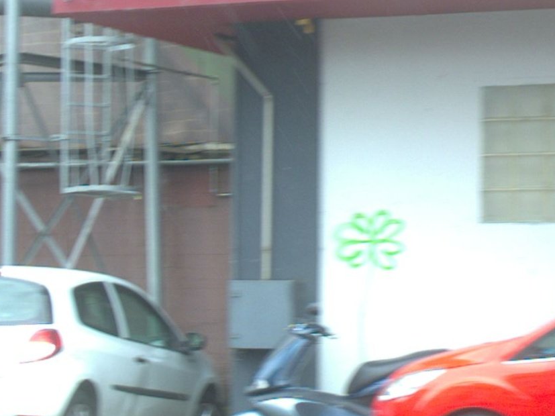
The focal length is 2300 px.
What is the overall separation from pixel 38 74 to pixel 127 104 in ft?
11.5

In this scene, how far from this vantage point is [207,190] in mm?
25362

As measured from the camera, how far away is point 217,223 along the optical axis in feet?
83.2

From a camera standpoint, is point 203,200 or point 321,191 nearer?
point 321,191

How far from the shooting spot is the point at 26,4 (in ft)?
74.2

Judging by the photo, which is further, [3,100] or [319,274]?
[3,100]

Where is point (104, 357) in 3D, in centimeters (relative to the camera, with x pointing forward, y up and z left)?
(1677, -108, 126)

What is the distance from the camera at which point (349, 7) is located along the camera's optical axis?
52.7 ft

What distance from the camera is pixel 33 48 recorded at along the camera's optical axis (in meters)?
26.7

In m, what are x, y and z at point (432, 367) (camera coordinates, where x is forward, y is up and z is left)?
(14.56, -1.00, -0.98)

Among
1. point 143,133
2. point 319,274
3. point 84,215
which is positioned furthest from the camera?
point 84,215

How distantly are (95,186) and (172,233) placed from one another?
2.50 meters

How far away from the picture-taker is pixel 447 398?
14287 mm

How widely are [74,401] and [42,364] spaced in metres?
0.35

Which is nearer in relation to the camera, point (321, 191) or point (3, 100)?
point (321, 191)

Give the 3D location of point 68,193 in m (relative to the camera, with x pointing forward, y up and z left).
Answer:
(26.12, 0.16, 2.38)

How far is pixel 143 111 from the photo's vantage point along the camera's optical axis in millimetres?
24593

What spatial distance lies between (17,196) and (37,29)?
4037 millimetres

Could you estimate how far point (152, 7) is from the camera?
53.9ft

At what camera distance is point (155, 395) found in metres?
17.7

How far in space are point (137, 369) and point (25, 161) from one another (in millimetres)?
5651

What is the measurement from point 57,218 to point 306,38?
8.34m

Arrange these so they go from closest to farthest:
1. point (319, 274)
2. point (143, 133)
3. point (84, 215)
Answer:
point (319, 274)
point (143, 133)
point (84, 215)
